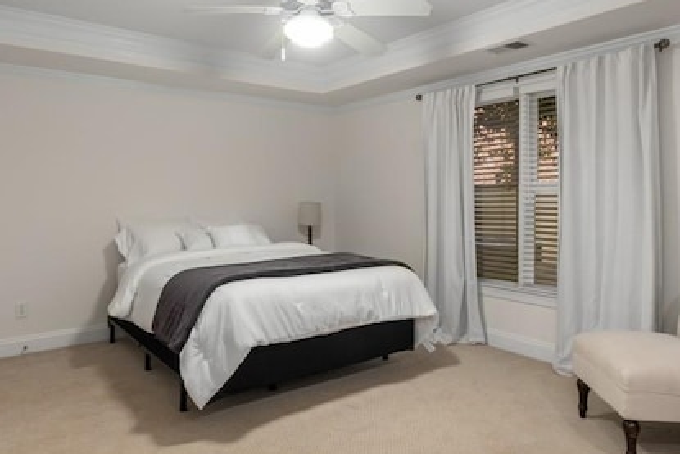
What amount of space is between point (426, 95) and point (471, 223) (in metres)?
1.22

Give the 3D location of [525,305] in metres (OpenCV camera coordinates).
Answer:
(1.45, 0.61, 4.20)

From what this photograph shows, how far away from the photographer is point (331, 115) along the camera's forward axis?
19.3 feet

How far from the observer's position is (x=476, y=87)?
14.3 ft

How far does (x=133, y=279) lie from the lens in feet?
12.4

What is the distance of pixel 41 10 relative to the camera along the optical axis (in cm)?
348

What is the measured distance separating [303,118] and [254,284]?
3019 millimetres

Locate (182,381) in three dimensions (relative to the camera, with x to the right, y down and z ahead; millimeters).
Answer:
(-854, 827, 2884)

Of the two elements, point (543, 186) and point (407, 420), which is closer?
point (407, 420)

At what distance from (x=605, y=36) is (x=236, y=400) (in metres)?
3.28

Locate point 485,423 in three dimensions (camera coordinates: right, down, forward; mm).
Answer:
(792, 1064, 2964)

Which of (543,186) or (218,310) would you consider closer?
(218,310)

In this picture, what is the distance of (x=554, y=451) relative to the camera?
2662 millimetres

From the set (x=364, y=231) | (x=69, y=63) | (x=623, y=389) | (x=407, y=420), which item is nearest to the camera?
(x=623, y=389)

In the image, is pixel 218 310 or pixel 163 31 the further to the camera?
pixel 163 31

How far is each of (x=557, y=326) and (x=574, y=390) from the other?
50 cm

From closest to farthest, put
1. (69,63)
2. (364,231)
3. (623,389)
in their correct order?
(623,389)
(69,63)
(364,231)

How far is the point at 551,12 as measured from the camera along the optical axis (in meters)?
3.23

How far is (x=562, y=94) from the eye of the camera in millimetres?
3728

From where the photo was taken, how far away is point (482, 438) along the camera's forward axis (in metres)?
2.79

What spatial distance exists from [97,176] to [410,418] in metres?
3.21

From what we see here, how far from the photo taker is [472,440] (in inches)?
109

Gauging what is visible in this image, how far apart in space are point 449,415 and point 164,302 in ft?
5.96
